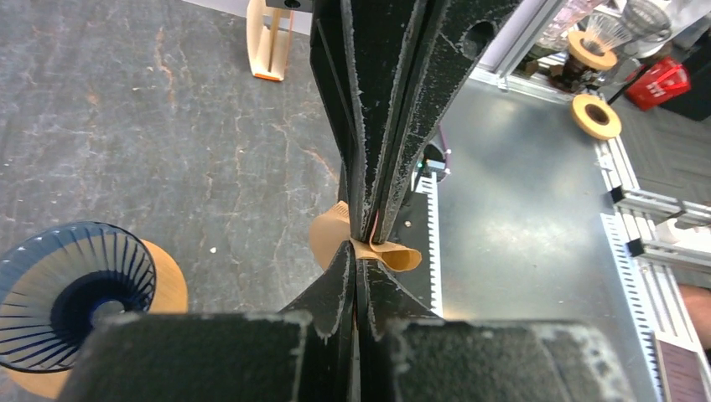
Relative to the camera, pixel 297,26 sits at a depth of 69.9 cm.
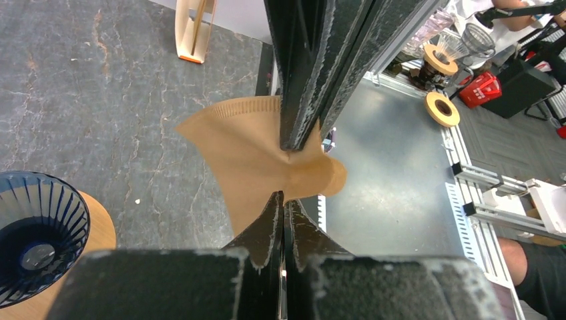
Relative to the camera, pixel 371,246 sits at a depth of 53.4 cm.
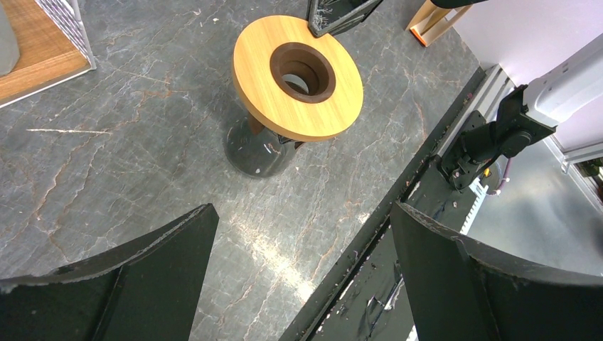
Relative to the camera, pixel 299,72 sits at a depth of 28.7 cm.
